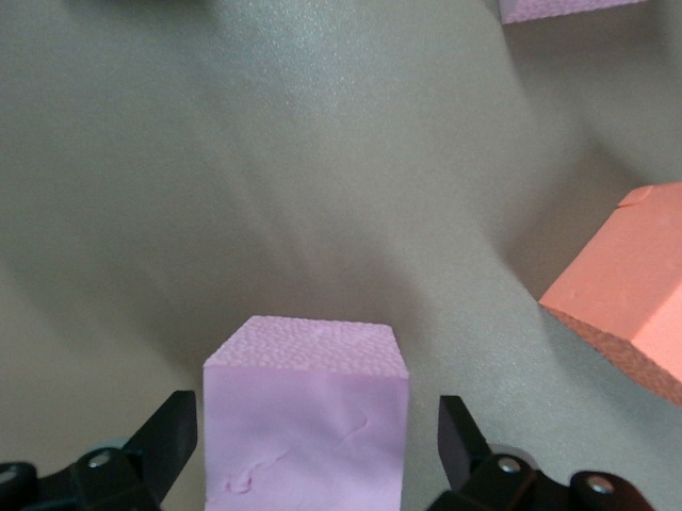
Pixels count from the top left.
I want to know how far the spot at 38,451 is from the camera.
around 18.8 cm

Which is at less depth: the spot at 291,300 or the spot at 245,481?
the spot at 245,481

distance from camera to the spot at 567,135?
around 16.8 cm

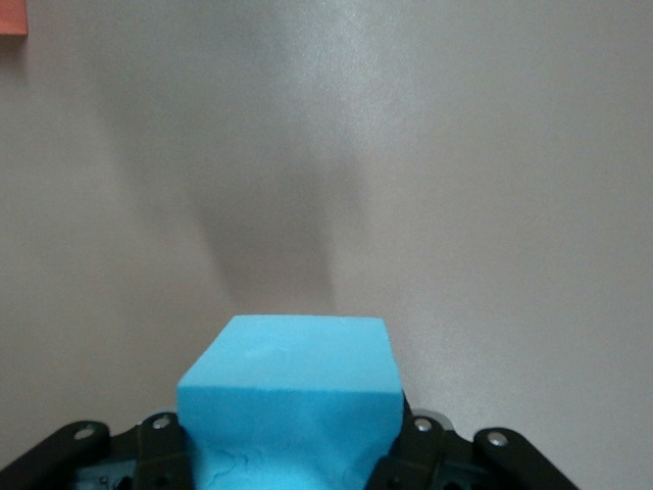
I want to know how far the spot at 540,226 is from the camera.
around 24.0 cm

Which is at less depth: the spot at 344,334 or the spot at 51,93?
the spot at 344,334

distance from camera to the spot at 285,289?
around 25.2 cm

